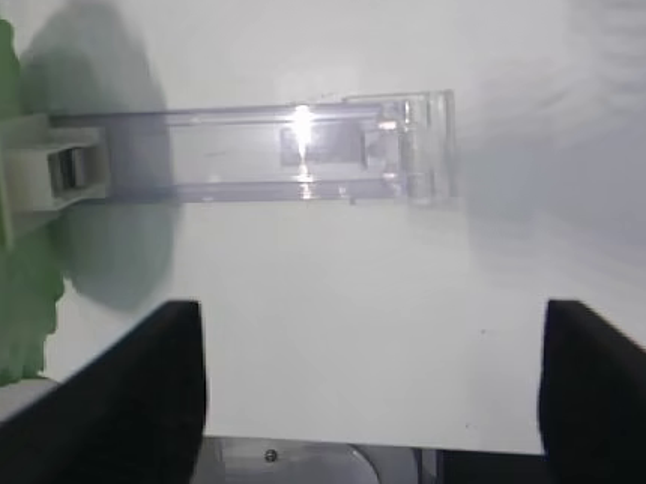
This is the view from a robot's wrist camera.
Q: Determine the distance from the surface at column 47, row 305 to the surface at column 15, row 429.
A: About 0.185 meters
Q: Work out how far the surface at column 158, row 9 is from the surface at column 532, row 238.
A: About 0.153 meters
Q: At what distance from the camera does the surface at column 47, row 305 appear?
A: About 0.259 meters
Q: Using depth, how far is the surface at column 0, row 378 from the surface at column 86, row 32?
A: About 0.121 meters
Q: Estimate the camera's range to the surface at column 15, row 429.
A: About 0.084 meters
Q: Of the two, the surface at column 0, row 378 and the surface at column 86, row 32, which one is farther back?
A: The surface at column 86, row 32
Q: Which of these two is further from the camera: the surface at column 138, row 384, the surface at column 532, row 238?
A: The surface at column 532, row 238
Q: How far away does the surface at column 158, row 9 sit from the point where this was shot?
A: About 0.258 meters
